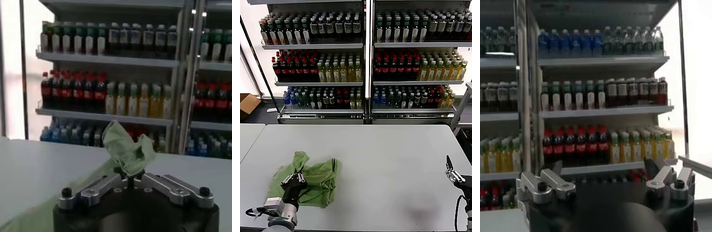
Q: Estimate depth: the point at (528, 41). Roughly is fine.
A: Roughly 4 ft from the viewpoint.
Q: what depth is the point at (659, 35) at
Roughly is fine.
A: Around 5 ft.
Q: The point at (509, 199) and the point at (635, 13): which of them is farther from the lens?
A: The farther one is the point at (635, 13).
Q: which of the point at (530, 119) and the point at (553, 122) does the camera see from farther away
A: Probably the point at (553, 122).
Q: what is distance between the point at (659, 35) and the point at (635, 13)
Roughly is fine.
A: roughly 1 ft
